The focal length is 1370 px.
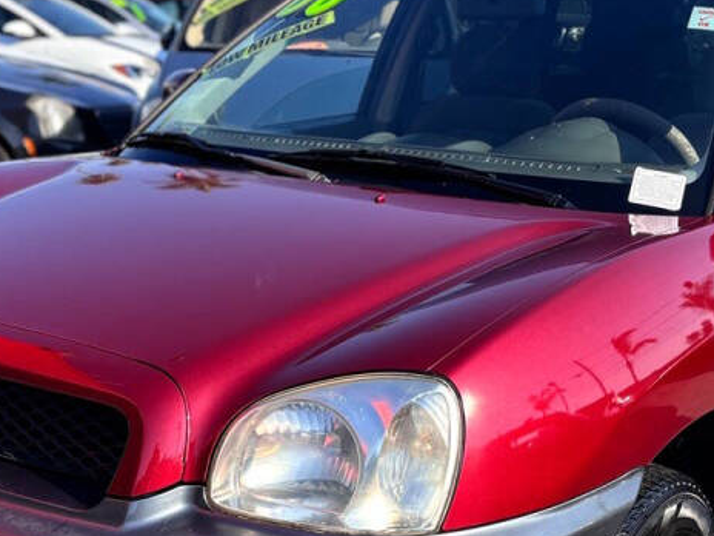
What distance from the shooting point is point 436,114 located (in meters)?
3.32

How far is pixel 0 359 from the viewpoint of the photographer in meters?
2.26

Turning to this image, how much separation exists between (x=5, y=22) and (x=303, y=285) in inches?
466

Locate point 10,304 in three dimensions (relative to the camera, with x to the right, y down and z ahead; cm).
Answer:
(-61, 6, 240)

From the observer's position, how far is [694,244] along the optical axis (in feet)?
8.80

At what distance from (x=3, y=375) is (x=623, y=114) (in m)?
1.55

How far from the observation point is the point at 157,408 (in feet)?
6.97

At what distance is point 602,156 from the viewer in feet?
9.94

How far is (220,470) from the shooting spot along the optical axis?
211 cm

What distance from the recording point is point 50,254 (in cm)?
262

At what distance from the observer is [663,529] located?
2414mm

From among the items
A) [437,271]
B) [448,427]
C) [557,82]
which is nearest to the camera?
[448,427]

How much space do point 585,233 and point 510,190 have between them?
0.29 meters

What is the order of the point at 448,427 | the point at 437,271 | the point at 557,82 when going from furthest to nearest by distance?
the point at 557,82
the point at 437,271
the point at 448,427

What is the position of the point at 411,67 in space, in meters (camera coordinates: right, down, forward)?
(0.14, -0.52, 3.55)

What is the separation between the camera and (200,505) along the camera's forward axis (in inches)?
82.5

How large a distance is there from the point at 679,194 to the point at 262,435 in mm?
1208

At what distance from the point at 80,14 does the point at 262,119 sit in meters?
10.9

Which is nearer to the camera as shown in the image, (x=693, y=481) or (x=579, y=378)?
(x=579, y=378)

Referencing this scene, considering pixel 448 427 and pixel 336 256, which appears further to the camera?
pixel 336 256

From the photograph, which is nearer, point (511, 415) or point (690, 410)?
point (511, 415)

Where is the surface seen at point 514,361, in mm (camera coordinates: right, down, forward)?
(250, 148, 2157)

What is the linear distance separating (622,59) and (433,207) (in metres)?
0.70
